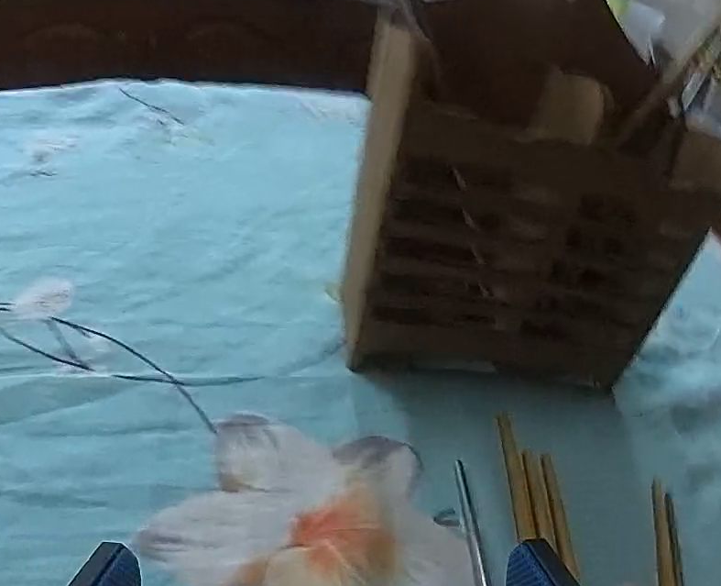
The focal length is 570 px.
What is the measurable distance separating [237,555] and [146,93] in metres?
0.434

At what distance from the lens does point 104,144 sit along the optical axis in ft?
1.241

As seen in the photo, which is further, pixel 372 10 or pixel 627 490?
pixel 372 10

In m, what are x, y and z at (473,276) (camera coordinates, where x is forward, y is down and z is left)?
(0.223, -0.007, -0.045)

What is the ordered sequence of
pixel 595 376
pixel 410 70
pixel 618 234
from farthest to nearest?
pixel 595 376 → pixel 618 234 → pixel 410 70

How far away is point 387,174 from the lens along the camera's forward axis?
0.647 ft

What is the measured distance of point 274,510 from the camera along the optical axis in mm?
180

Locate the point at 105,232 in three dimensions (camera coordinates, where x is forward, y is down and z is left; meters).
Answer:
(0.290, -0.038, 0.139)

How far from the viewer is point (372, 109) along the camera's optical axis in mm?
227

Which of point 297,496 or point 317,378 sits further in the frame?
point 317,378

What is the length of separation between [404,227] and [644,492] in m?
0.157

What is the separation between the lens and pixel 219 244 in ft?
0.979

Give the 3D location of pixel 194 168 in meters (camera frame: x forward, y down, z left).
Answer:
(0.365, -0.087, 0.109)

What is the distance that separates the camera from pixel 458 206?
0.202 m

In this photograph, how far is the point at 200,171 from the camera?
36.2 centimetres

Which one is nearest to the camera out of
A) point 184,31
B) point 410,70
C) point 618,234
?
point 410,70

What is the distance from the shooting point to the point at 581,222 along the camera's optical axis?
210 mm

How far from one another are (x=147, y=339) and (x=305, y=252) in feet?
0.350

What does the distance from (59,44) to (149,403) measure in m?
1.144

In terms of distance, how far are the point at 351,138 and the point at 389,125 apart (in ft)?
0.869

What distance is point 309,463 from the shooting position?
19.9cm

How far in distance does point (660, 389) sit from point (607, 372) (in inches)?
1.78
